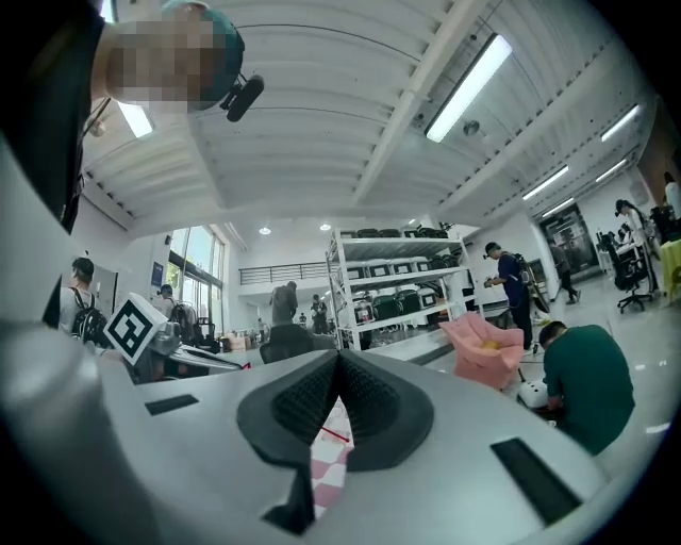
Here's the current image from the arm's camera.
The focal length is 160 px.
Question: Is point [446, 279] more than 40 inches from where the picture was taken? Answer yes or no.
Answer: yes

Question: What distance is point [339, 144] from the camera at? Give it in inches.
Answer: 60.6 inches

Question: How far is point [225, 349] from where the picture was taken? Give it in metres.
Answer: 4.713 metres

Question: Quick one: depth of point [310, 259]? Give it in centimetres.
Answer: 706.5 centimetres

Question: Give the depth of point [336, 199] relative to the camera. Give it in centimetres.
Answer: 234.6 centimetres

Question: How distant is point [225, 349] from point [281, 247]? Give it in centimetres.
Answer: 475.0 centimetres

